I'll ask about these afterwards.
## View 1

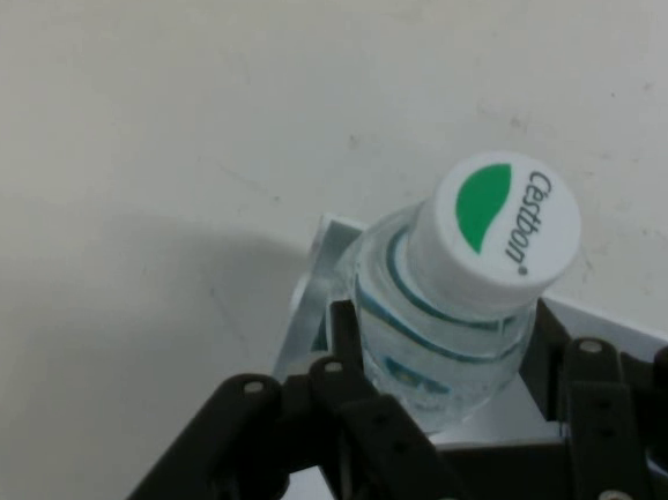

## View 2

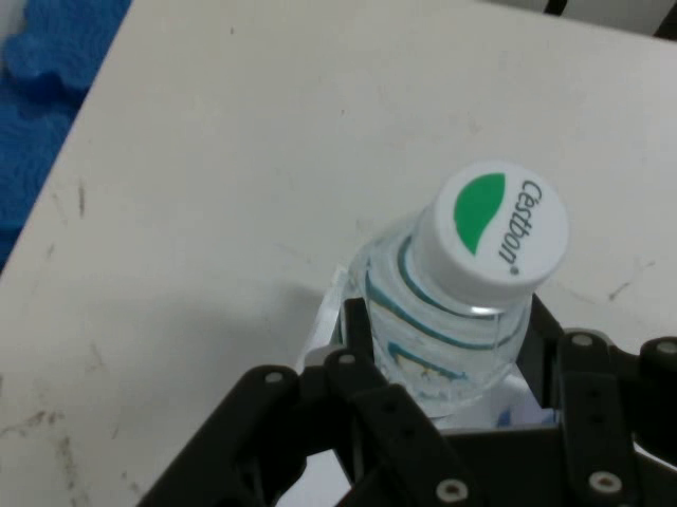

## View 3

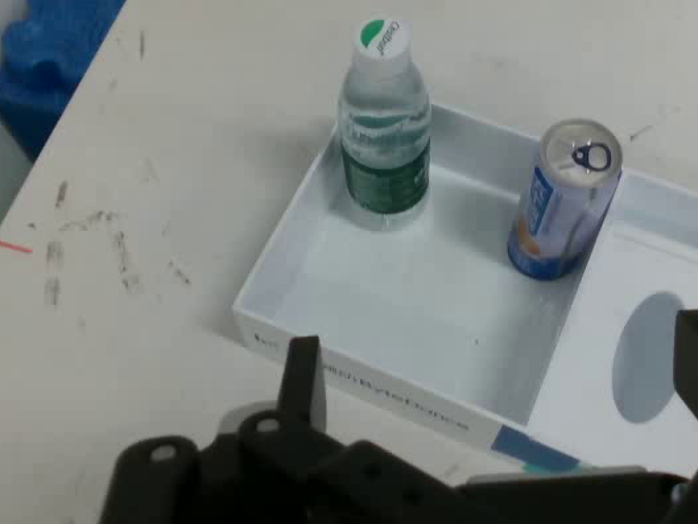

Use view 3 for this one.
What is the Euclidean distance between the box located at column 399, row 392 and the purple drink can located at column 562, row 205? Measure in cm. approx. 15.3 centimeters
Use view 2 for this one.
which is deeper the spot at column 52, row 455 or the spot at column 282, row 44 the spot at column 282, row 44
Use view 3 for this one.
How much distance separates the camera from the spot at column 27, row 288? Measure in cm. approx. 59.3 centimeters
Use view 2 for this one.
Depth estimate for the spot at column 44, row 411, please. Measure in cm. approx. 43.7 centimeters
